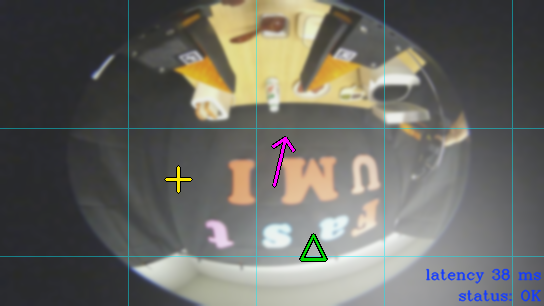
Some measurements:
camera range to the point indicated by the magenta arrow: 85.5 centimetres
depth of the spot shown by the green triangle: 69.9 centimetres
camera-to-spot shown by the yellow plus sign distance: 79.5 centimetres
